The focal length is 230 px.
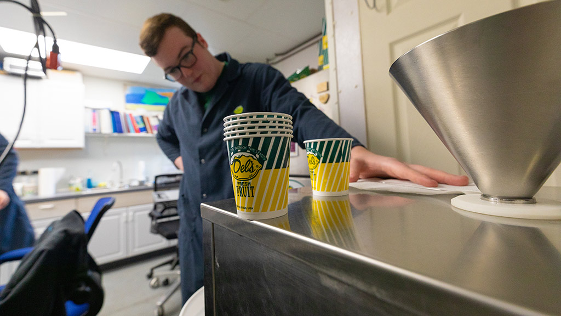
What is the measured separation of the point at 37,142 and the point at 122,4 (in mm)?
1946

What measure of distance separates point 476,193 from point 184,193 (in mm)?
1087

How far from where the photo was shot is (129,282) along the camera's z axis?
235 centimetres

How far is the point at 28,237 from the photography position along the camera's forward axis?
5.18 ft

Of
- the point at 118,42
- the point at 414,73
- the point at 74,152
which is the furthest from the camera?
the point at 74,152

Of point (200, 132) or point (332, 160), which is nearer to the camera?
point (332, 160)

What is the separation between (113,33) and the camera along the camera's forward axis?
2137mm

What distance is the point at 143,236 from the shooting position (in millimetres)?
2816

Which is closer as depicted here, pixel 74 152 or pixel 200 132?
pixel 200 132

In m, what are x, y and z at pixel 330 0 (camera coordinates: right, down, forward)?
(0.27, -0.85, 1.26)

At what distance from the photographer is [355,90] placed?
116 cm

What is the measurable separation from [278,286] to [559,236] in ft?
0.93

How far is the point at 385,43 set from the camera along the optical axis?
102cm

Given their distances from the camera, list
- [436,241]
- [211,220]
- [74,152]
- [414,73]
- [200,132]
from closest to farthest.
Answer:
[436,241] < [414,73] < [211,220] < [200,132] < [74,152]

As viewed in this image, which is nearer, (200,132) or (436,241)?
(436,241)

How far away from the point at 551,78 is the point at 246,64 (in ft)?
3.52

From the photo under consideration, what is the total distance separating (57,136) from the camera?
268cm

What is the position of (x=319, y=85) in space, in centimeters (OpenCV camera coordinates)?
(24, -45, 145)

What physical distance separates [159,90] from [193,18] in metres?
1.94

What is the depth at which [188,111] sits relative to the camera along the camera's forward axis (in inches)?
44.9

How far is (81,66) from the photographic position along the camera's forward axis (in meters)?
2.80

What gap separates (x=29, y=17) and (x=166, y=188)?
6.25 ft

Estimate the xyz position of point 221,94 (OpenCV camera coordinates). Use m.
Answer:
(-0.27, -0.29, 1.06)
